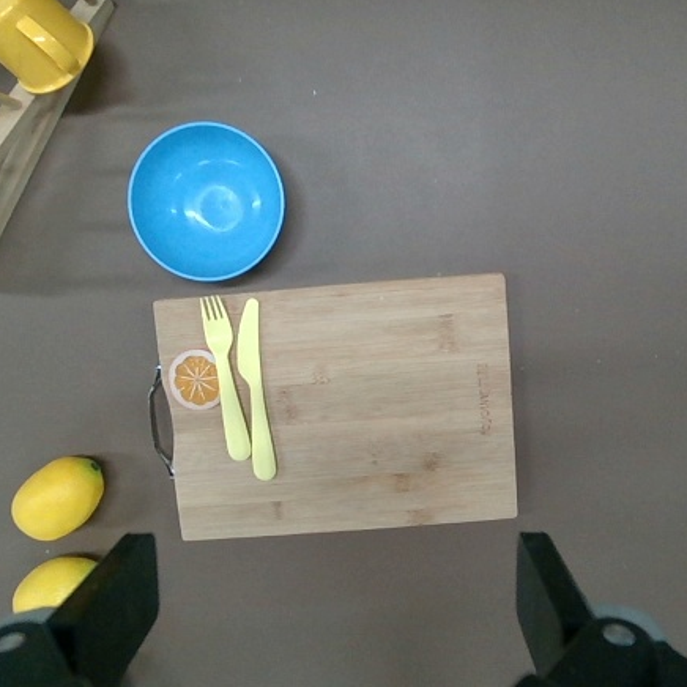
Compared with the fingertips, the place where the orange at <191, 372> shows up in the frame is higher.
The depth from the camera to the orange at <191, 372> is 0.57 meters.
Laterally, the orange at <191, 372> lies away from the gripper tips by 0.16 meters left.
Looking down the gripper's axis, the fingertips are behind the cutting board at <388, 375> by 0.41 meters.
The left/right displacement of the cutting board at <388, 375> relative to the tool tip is 0.02 meters right.
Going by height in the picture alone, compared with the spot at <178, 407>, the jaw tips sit lower.
